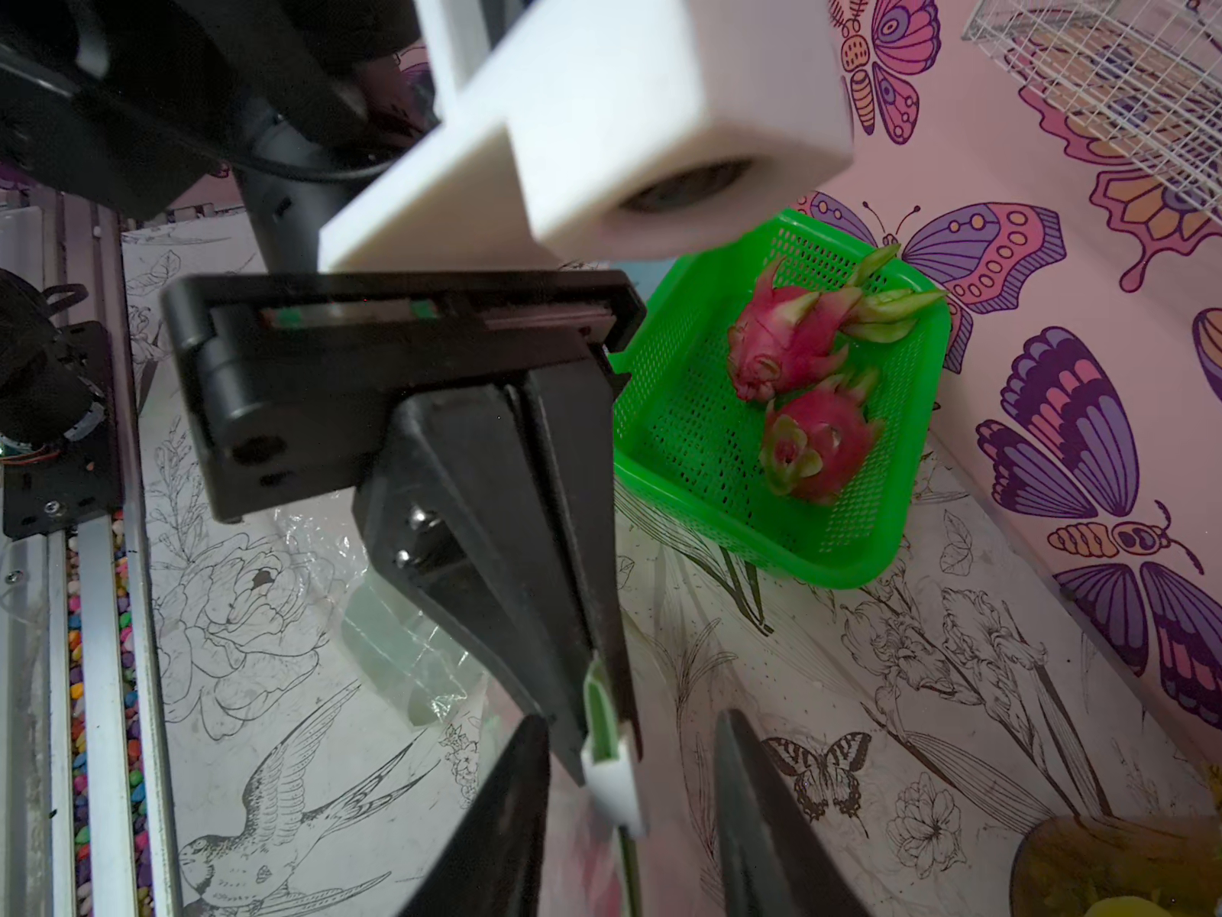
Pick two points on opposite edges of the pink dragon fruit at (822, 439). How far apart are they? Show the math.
True size ≈ 10.0 cm
Edges: (762, 446), (879, 433)
Apparent size = √((879 - 762)² + (446 - 433)²) = 118 px
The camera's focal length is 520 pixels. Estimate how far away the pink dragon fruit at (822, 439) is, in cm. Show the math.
Distance from the camera = focal length · true size / apparent size = 520 · 10.0 / 118 = 44.1 cm
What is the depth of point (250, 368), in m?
0.080
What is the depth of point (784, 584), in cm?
46.5
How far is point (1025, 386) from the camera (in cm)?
49.6
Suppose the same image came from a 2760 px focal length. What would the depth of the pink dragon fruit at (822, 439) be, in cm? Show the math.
Distance from the camera = focal length · true size / apparent size = 2760 · 10.0 / 118 = 233.9 cm
